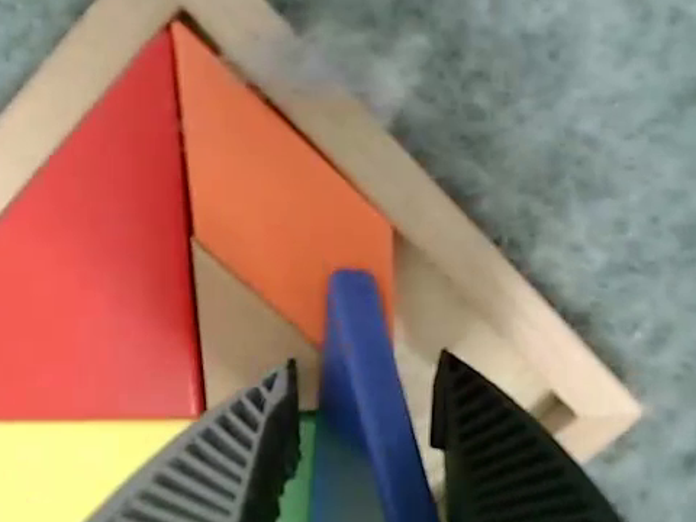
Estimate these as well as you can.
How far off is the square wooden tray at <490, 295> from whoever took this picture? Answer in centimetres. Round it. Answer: Around 10 cm.
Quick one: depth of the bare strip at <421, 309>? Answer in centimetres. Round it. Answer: About 11 cm from the camera.
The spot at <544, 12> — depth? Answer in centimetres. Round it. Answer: Roughly 9 cm.
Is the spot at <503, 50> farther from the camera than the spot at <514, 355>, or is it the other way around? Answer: The spot at <514, 355> is deeper.
